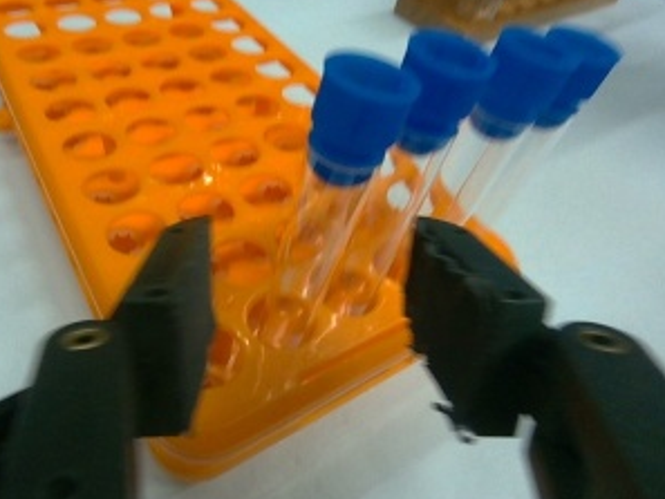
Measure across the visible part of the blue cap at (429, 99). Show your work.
Physical size ≈ 2.3 cm
Edge pixels: (405, 148), (461, 36)
Size in pixels = √((461 - 405)² + (148 - 36)²) = 125 px
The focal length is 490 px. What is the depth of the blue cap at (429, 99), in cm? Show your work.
Distance = focal length × physical size / size in pixels = 490 × 2.3 / 125 = 9.0 cm
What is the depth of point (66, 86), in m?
0.198
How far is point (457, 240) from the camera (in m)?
0.090
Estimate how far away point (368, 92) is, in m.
0.074
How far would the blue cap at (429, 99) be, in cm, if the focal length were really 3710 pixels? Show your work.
Distance = focal length × physical size / size in pixels = 3710 × 2.3 / 125 = 68.3 cm
